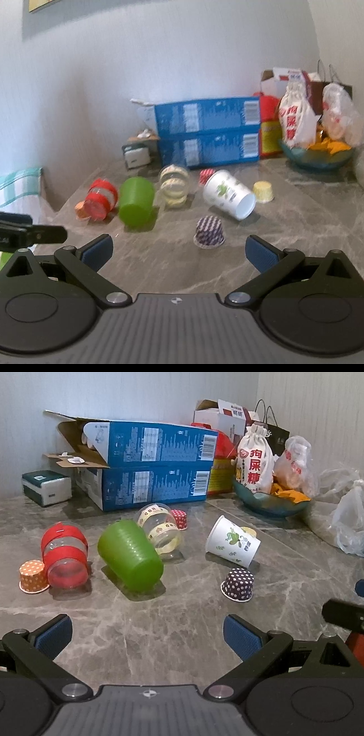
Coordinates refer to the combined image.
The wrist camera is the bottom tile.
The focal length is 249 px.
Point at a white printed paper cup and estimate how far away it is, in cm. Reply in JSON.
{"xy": [232, 545], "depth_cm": 36.6}
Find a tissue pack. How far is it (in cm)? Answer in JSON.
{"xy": [46, 487], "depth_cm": 52.2}
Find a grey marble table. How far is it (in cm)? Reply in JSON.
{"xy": [147, 633], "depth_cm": 26.5}
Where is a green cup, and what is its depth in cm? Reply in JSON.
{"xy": [130, 555], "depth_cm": 29.9}
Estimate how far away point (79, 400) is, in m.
0.567
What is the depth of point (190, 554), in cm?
41.0
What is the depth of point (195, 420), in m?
0.786
